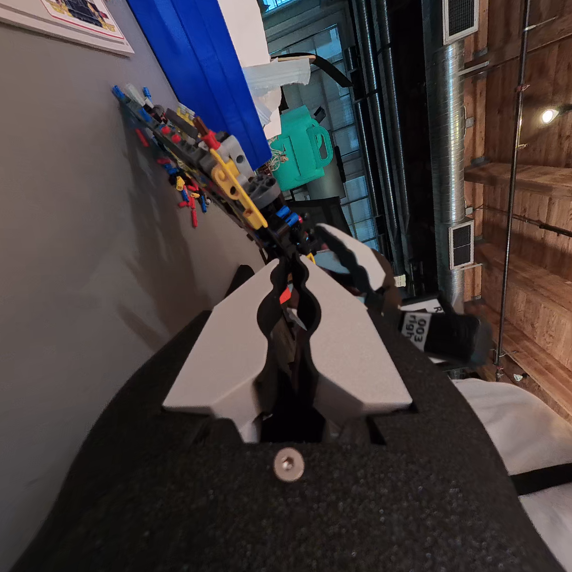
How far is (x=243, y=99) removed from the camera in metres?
0.366

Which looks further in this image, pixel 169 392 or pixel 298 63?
pixel 298 63

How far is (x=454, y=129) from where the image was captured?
9.810 ft

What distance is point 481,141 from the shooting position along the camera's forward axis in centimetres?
354.9

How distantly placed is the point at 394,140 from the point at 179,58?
223.87 inches

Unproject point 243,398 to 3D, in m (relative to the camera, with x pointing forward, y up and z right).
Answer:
(0.067, -0.030, -0.011)

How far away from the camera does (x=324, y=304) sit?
0.327 feet

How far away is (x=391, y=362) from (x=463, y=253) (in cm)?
439.4

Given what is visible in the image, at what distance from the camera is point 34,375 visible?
0.380 feet

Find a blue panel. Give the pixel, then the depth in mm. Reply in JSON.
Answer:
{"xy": [199, 67], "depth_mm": 347}

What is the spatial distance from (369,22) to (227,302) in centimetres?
682.7

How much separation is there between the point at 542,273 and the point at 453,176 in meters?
1.639

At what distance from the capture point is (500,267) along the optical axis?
3.523m

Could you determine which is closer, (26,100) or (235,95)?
(26,100)

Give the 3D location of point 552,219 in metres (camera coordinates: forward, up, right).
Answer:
(2.798, 0.755, 3.032)

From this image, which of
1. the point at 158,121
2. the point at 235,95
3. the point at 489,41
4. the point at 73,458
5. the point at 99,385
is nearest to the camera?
the point at 73,458

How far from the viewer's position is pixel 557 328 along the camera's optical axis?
9.930ft

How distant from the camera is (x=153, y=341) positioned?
0.190 metres

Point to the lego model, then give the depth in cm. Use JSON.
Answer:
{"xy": [219, 169], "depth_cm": 13.0}

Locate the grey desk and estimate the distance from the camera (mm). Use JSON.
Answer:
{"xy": [72, 214], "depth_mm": 157}

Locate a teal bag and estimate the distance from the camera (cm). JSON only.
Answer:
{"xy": [301, 152], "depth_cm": 125.1}
